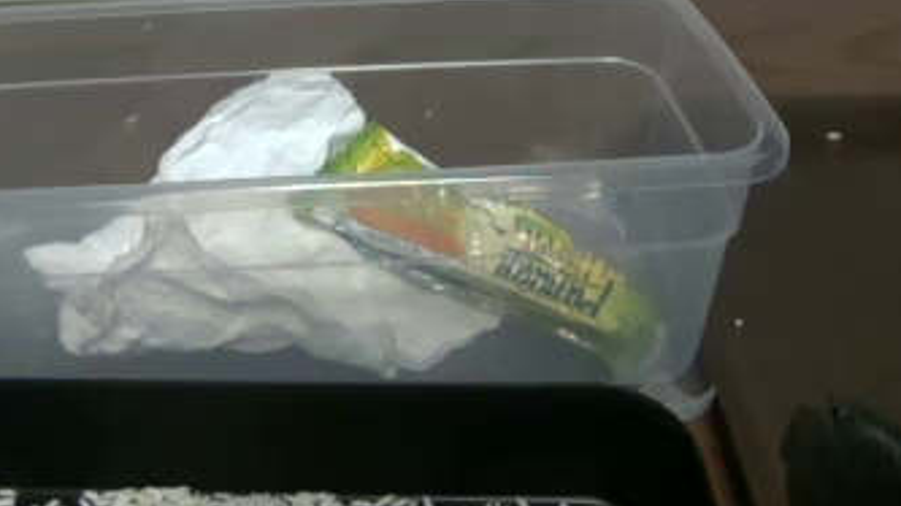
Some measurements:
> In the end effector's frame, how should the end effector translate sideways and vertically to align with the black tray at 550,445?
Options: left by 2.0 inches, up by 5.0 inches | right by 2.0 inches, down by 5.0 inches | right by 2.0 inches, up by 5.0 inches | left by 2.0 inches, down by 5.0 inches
right by 2.0 inches, down by 5.0 inches
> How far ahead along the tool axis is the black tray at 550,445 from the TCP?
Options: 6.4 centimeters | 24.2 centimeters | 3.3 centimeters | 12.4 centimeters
12.4 centimeters
